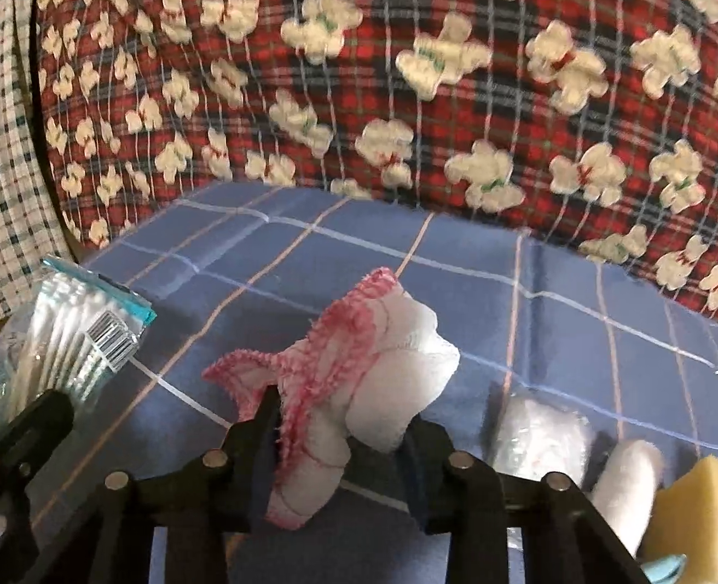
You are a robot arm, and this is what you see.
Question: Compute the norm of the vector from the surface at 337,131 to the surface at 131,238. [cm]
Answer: About 23.5 cm.

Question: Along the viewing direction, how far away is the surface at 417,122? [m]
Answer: Depth: 0.269 m.

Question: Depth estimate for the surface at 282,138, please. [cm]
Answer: 34.3 cm from the camera.

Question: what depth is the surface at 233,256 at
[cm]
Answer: Estimated at 25.9 cm.

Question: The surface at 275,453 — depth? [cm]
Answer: That's 9.4 cm.

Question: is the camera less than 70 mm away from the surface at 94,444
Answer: No.

